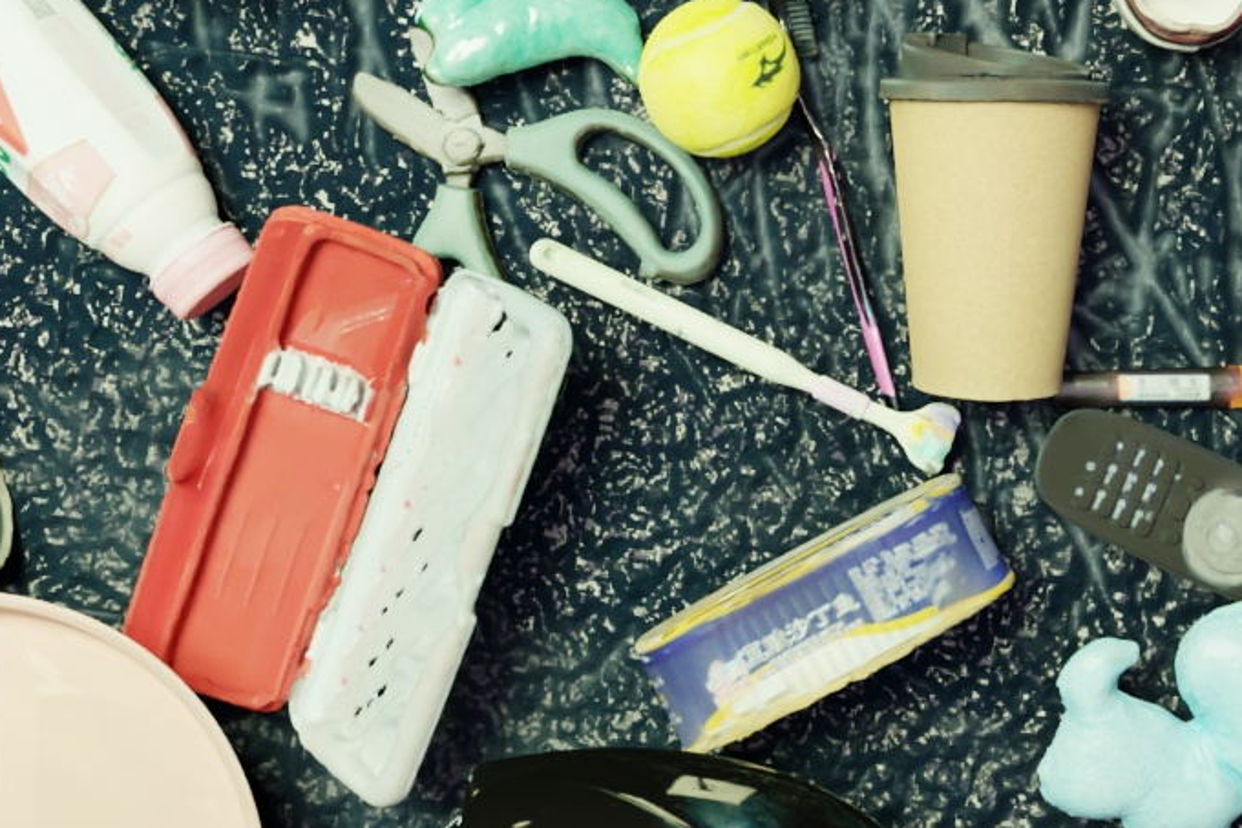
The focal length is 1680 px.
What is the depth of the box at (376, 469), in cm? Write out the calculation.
Edges: (430, 252), (256, 711)
Actual size across the view ≈ 19.4 cm
Size in the image = √((430 - 256)² + (711 - 252)²) = 491 px
Distance from the camera = focal length × actual size / size in the image = 1680 × 19.4 / 491 = 66.4 cm
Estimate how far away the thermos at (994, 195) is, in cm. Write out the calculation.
Edges: (1001, 46), (945, 397)
Actual size across the view ≈ 14.3 cm
Size in the image = √((1001 - 945)² + (397 - 46)²) = 355 px
Distance from the camera = focal length × actual size / size in the image = 1680 × 14.3 / 355 = 67.7 cm
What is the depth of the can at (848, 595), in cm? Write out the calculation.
Edges: (664, 702), (991, 532)
Actual size across the view ≈ 14.7 cm
Size in the image = √((991 - 664)² + (702 - 532)²) = 369 px
Distance from the camera = focal length × actual size / size in the image = 1680 × 14.7 / 369 = 66.9 cm
